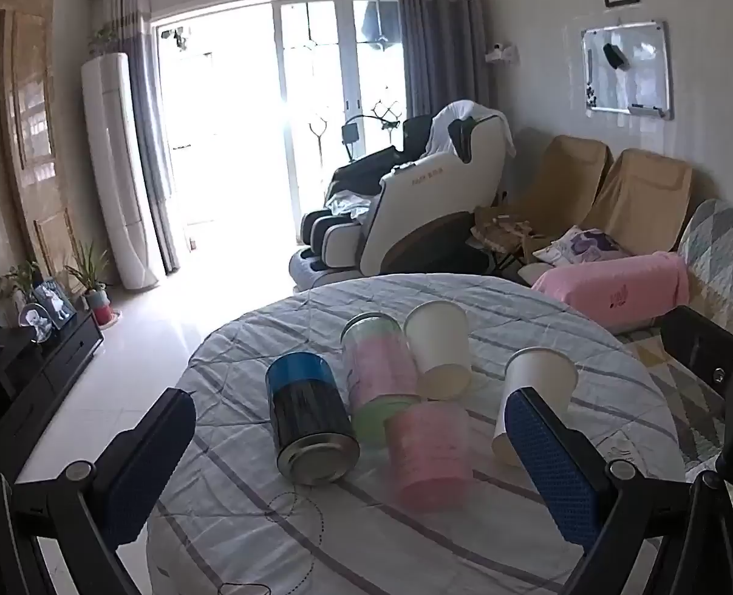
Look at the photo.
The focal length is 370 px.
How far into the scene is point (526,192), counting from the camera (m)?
2.028 m.
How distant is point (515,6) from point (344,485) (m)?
2.798 m.
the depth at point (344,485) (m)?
0.275 m.
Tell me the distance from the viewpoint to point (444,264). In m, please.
2.030 m.
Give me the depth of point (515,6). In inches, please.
71.0 in.
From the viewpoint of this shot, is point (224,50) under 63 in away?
No.
